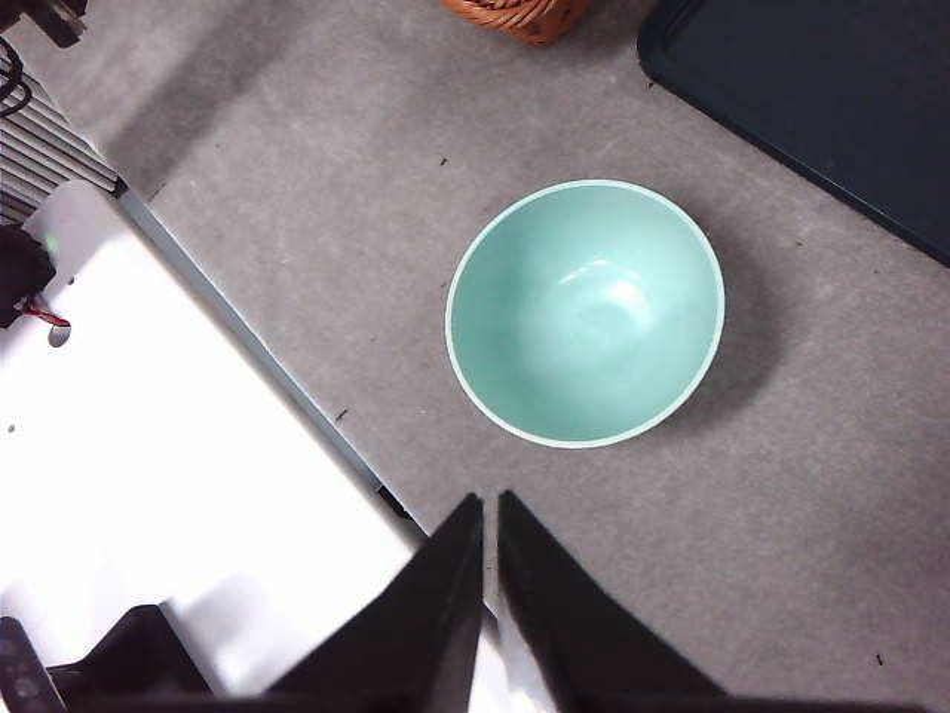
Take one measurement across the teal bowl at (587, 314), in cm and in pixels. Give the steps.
Physical size ≈ 12.2 cm
Opposite edges: (446, 314), (723, 314)
Size in the image = 723 - 446 = 277 px
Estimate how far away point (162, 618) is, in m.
0.37
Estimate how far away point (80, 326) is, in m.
0.45
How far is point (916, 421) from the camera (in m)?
0.28
